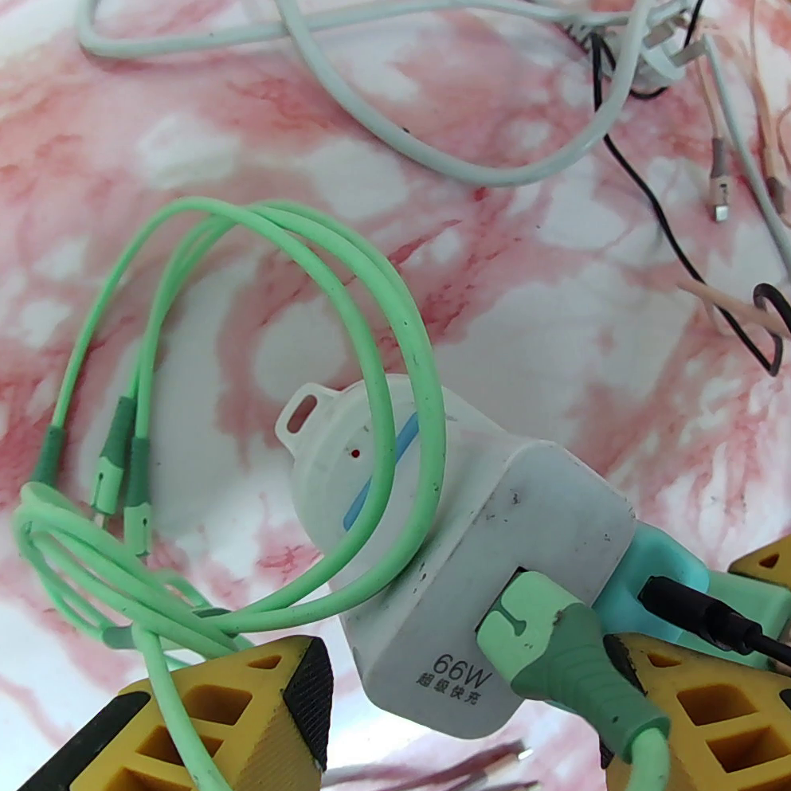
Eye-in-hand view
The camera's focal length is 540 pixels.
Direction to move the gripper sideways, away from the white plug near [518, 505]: left.
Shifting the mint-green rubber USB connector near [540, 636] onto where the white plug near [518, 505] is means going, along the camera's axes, 2 mm to the left, 16 mm up and 11 mm forward.
